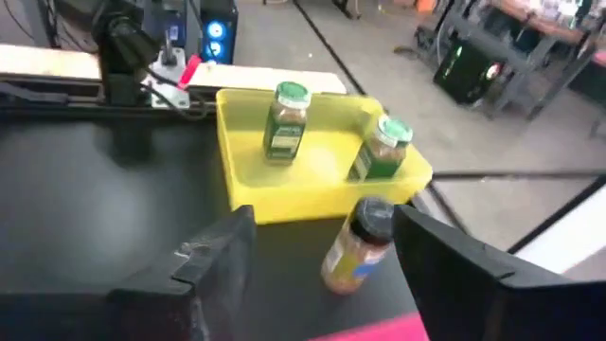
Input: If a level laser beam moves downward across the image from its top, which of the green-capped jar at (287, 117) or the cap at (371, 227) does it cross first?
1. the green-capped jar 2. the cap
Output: 1
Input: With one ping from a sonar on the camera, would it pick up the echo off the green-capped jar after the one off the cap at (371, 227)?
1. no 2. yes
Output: 2
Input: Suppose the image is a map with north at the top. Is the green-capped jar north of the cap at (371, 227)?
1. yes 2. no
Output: 1
